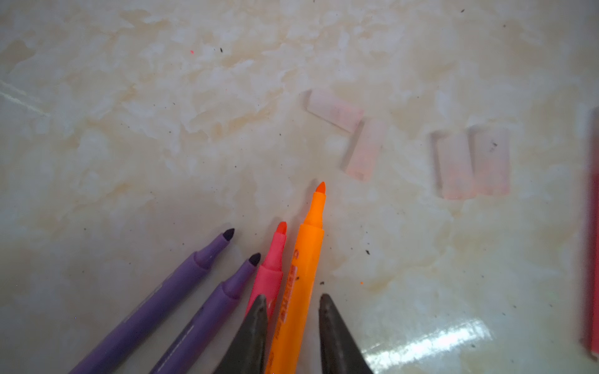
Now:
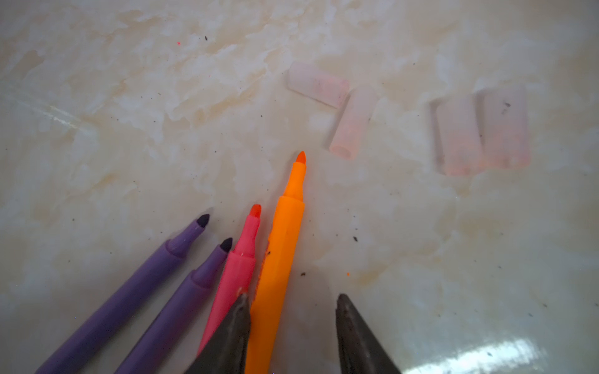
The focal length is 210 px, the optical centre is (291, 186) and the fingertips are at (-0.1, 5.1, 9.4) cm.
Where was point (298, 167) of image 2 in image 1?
[318, 196]
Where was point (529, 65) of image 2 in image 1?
[511, 107]
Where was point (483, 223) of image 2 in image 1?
[471, 240]
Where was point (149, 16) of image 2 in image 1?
[158, 19]
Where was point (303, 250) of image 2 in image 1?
[322, 261]
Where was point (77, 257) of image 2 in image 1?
[92, 268]
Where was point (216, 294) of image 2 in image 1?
[246, 303]
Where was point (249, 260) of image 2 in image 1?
[276, 273]
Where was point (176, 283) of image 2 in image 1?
[201, 293]
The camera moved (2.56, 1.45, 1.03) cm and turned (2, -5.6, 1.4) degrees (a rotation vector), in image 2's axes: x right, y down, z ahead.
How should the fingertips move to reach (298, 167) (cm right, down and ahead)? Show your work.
Match in image 1: (318, 196)
Lens distortion: small
Corrected for the turn = (318, 196) rotated by (-2, 5.6, -1.4) degrees = (340, 203)
Disparity in x = 340 - 298 = 42 px
Pixels from centre = 340 - 291 = 49 px
Depth = (focal length * move right - pixels from centre * move ahead) / disparity = (210 * 2.56 - 49 * 1.03) / 42 = (537.6 - 50.47) / 42 = 487.13 / 42 = 11.6 cm
Right of the camera = (x - centre x) * depth / focal length = (298 - 291) * 11.6 / 210 = 0.4 cm
Down from the camera = (y - centre y) * depth / focal length = (167 - 186) * 11.6 / 210 = -1.0 cm
Offset = (right, down, depth) - fingertips = (0.4, -1.0, 11.6) - (-0.1, 5.1, 9.4) = (0.5, -6.1, 2.2) cm
Between the fingers? no
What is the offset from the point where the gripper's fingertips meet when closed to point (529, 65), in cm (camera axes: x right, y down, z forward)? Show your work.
Match in image 1: (511, 107)
Lens distortion: small, but non-square pixels can throw off triangulation
Depth by eye ~ 11.5 cm
Right of the camera ~ 13.1 cm
Down from the camera ~ -6.2 cm
Offset = (right, down, depth) - fingertips = (13.1, -6.2, 11.5) - (-0.1, 5.1, 9.4) = (13.2, -11.3, 2.1) cm
Between the fingers? no
